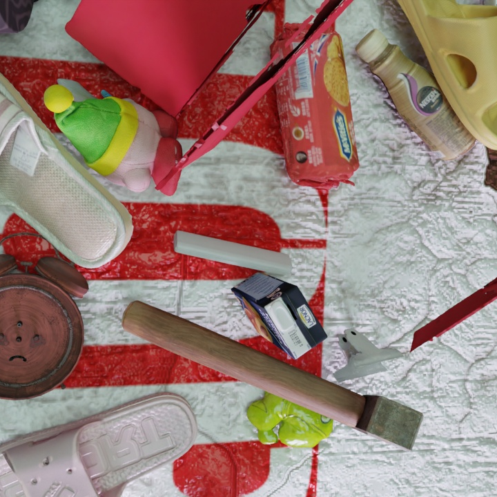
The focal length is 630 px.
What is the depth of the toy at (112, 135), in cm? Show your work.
Opposite edges: (45, 104), (182, 154)
Actual size across the line of sight ≈ 13.9 cm
Size in the image = √((182 - 45)² + (154 - 104)²) = 146 px
Distance from the camera = focal length × actual size / size in the image = 630 × 13.9 / 146 = 60.0 cm
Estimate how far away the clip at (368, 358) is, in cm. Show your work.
Opposite edges: (333, 376), (403, 353)
Actual size across the line of sight ≈ 8.2 cm
Size in the image = √((403 - 333)² + (376 - 353)²) = 74 px
Distance from the camera = focal length × actual size / size in the image = 630 × 8.2 / 74 = 69.8 cm
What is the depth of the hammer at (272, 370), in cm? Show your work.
Opposite edges: (124, 315), (416, 431)
Actual size across the line of sight ≈ 31.9 cm
Size in the image = √((416 - 124)² + (431 - 315)²) = 314 px
Distance from the camera = focal length × actual size / size in the image = 630 × 31.9 / 314 = 64.0 cm
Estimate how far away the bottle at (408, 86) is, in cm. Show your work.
Opposite edges: (371, 30), (460, 158)
Actual size across the line of sight ≈ 17.2 cm
Size in the image = √((460 - 371)² + (158 - 30)²) = 156 px
Distance from the camera = focal length × actual size / size in the image = 630 × 17.2 / 156 = 69.5 cm
